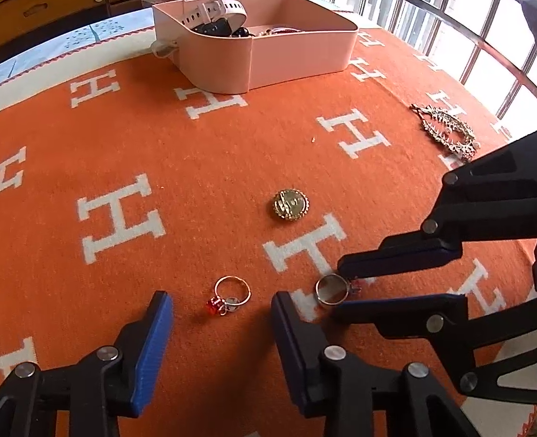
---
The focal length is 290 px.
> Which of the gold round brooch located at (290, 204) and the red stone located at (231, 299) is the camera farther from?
the gold round brooch
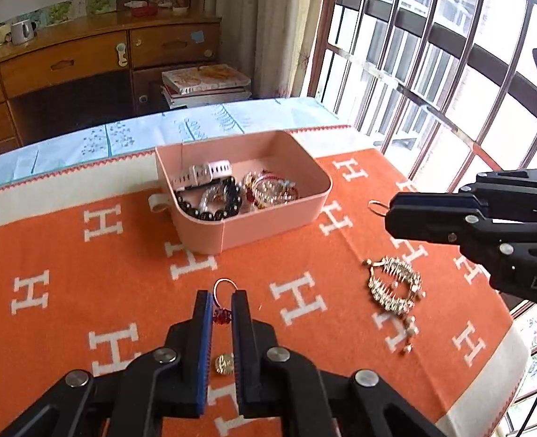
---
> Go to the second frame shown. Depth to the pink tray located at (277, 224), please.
around 30.0 cm
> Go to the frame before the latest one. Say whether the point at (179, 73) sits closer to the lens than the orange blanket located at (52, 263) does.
no
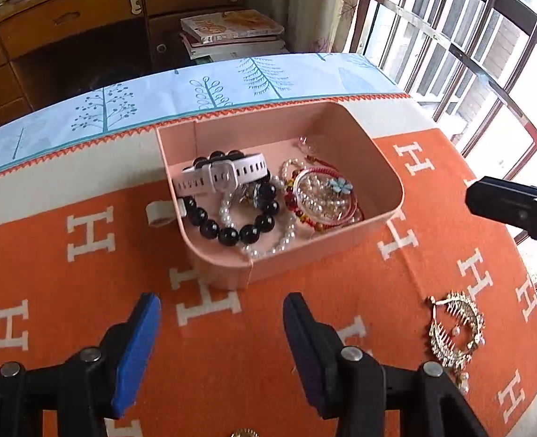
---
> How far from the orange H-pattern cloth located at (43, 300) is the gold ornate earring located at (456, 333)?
around 35.2 cm
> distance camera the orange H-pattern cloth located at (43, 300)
around 17.2 cm
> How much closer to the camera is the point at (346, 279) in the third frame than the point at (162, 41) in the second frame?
61.6 cm
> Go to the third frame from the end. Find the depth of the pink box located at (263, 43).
around 18.6 cm
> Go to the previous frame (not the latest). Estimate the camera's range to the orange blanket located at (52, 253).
around 24.1 cm
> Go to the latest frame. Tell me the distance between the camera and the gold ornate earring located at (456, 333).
around 20.3 cm
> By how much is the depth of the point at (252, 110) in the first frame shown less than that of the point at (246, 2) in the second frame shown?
56.3 cm
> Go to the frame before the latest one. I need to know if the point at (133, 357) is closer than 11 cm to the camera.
no
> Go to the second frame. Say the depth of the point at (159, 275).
around 25.6 cm
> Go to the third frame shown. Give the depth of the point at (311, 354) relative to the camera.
around 8.2 cm
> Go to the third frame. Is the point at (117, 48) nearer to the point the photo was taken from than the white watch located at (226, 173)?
no
